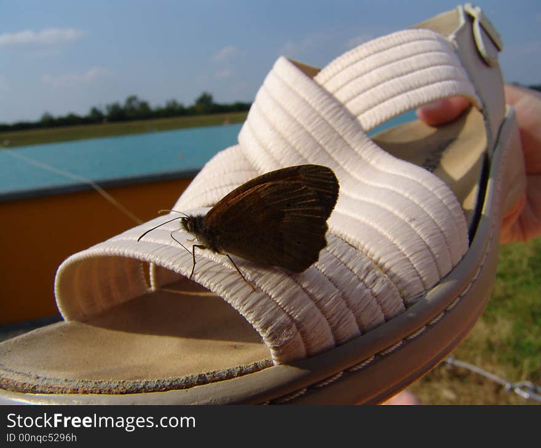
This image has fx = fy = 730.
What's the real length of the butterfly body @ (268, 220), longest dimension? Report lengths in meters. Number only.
0.035
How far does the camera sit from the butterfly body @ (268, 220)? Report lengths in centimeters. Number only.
12.6
